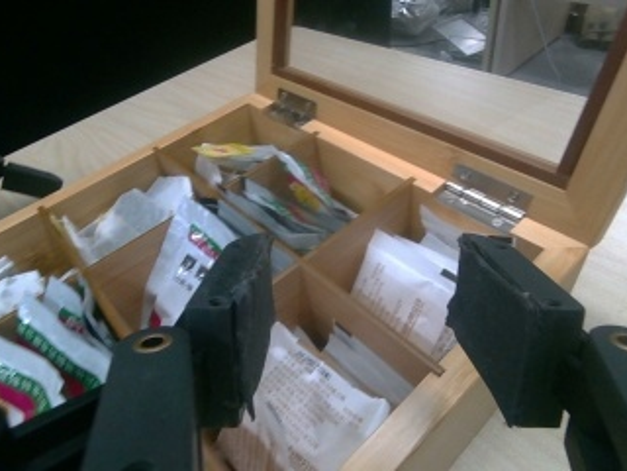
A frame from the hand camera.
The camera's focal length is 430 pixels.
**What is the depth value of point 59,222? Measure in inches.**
8.6

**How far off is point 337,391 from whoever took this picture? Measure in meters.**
0.162

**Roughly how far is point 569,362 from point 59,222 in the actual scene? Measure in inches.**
9.0

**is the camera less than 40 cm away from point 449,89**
yes

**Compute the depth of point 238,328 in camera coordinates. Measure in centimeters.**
7.2

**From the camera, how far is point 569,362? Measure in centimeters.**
6.7

